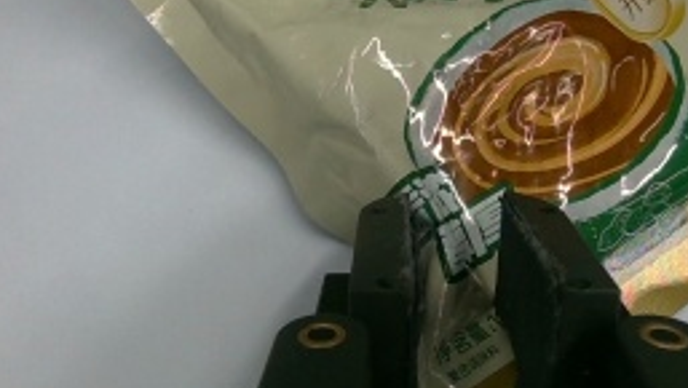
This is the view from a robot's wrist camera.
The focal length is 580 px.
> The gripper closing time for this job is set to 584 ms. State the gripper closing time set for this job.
The gripper closing time is set to 584 ms.
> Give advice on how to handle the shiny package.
Grip the flexible package firmly but gently by a gathered fold, so that it neither slips nor tears.
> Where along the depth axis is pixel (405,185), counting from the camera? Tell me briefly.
Somewhere near 9.6 centimetres.
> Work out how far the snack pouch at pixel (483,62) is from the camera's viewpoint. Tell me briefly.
Its depth is about 10.2 centimetres.
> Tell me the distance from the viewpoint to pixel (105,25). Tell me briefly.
16.7 centimetres or so.
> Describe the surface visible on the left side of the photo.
It is a plain, smooth, pale grey surface.
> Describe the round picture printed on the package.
It shows a brown and tan swirl inside an oval with a green outline.
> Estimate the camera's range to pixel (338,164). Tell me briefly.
The depth is 10.3 centimetres.
